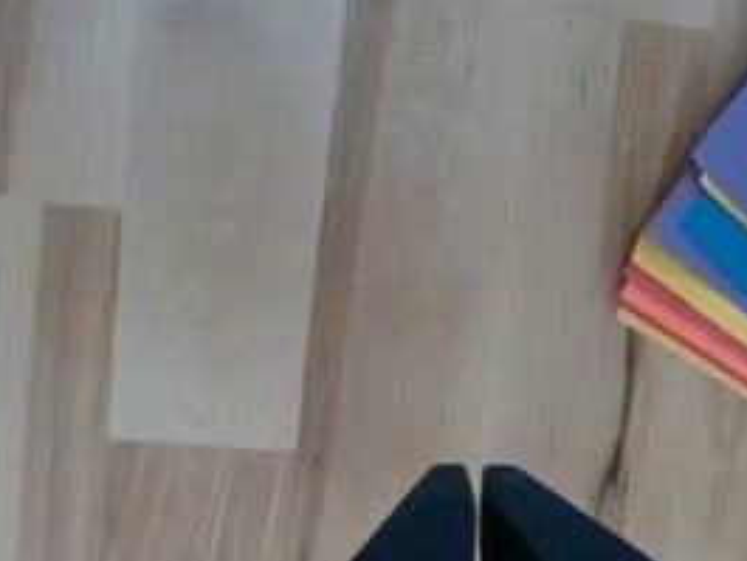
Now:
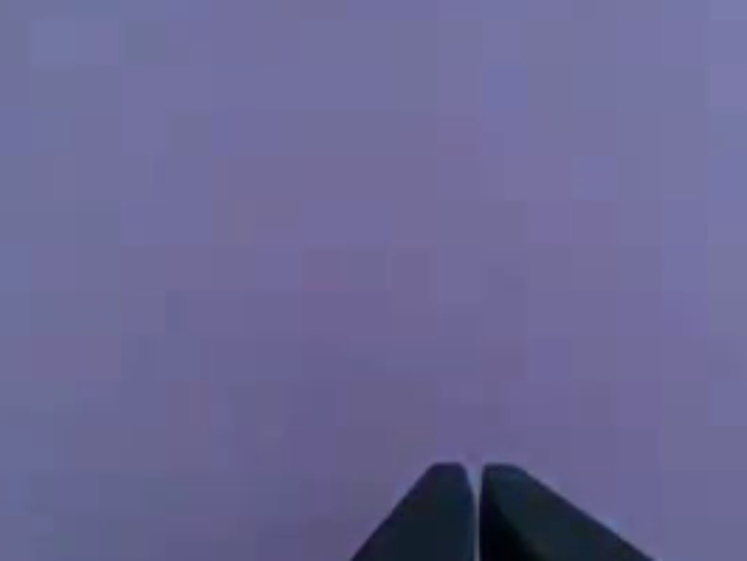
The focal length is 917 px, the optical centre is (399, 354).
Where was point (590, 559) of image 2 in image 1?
on the gripper
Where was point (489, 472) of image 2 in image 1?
on the gripper
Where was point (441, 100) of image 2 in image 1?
out of view
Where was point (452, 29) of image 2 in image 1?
out of view
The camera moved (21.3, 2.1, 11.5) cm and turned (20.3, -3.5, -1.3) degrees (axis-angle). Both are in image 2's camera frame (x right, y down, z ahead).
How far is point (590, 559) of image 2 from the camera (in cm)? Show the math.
Match in image 1: it moves with the camera, so can't triangulate
Estimated depth ≈ 7.8 cm
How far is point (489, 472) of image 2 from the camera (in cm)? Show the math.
Match in image 1: it moves with the camera, so can't triangulate
Estimated depth ≈ 10.2 cm
